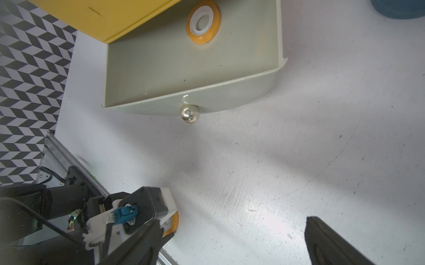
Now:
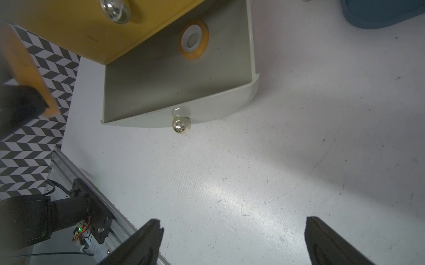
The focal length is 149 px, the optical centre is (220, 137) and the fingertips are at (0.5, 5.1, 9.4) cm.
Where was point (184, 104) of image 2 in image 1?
[195, 90]
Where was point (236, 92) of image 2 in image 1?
[258, 78]
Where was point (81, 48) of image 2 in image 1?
[82, 22]
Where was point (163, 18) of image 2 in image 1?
out of view
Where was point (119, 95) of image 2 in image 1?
[121, 77]
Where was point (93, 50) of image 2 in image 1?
[95, 25]
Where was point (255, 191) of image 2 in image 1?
[264, 186]
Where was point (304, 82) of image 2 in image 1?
[322, 74]
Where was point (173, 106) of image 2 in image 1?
[183, 92]
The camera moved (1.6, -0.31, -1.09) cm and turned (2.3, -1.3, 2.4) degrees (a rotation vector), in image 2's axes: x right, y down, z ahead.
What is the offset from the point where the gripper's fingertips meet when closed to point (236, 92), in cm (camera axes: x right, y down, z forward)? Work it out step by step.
Same point in image 1: (258, 78)
Lens distortion: small
Without the rotation = (258, 78) rotated by (-2.3, 1.3, -2.4) degrees = (259, 83)
Disparity in x = 259 − 236 = 23 px
Pixels from centre = 259 − 220 = 39 px
Depth = (focal length × move right − pixels from centre × move ahead) / disparity = (149 × 1.6 − 39 × (-1.09)) / 23 = (238.4 − (-42.51)) / 23 = 280.91 / 23 = 12.2 cm
Right of the camera ≈ 1.3 cm
Down from the camera ≈ -3.5 cm
From the fingertips = (right, down, depth) − fingertips = (1.3, -3.5, 12.2) − (0.5, 5.1, 9.4) = (0.8, -8.6, 2.8) cm
Between the fingers? no
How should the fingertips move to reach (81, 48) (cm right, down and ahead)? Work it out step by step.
Same point in image 1: (82, 22)
Lens distortion: small, but non-square pixels can throw off triangulation
Depth ≈ 16.8 cm
Right of the camera ≈ -15.8 cm
Down from the camera ≈ -9.5 cm
From the fingertips = (right, down, depth) − fingertips = (-15.8, -9.5, 16.8) − (0.5, 5.1, 9.4) = (-16.3, -14.6, 7.4) cm
Between the fingers? no
